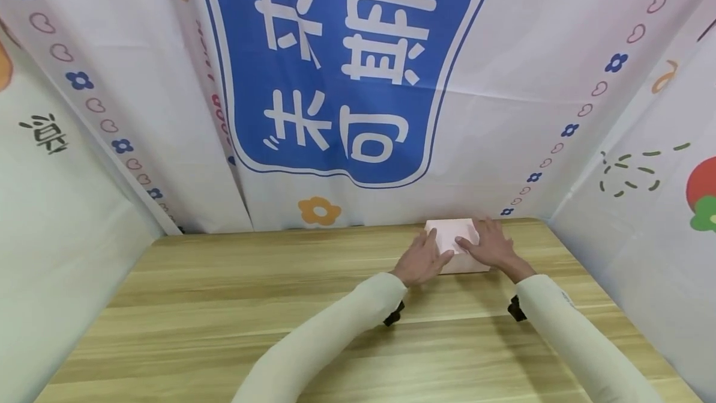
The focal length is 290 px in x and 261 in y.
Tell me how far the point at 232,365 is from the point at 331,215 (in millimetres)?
380

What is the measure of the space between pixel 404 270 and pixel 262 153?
38.6 cm

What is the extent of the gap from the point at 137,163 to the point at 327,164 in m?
0.40

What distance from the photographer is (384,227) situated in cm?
74.1

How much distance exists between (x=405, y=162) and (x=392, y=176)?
0.05 meters

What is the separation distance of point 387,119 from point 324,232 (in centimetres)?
36.1

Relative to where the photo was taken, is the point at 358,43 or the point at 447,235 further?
the point at 447,235

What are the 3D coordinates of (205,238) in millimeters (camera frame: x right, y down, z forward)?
(-375, 102, 737)

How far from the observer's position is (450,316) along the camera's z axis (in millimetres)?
531

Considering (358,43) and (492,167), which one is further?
(492,167)

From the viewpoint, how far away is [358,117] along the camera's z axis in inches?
20.09

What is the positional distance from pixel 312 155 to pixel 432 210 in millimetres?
328

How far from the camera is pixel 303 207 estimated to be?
0.71m

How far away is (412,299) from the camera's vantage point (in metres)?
0.56

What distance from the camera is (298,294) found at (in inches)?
23.07

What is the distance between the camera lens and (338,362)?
0.47 meters

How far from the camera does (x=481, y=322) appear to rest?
52.0 cm

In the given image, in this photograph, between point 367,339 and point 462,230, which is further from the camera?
point 462,230

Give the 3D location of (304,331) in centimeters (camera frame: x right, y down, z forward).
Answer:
(-6.3, 17.2, 34.4)

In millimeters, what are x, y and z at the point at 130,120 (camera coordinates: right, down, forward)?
(-421, -167, 570)

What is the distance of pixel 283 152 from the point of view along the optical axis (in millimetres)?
605

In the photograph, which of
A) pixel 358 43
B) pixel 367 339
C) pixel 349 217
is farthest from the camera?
pixel 349 217

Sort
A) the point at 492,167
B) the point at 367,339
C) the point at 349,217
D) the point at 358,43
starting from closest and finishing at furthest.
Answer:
1. the point at 358,43
2. the point at 367,339
3. the point at 492,167
4. the point at 349,217
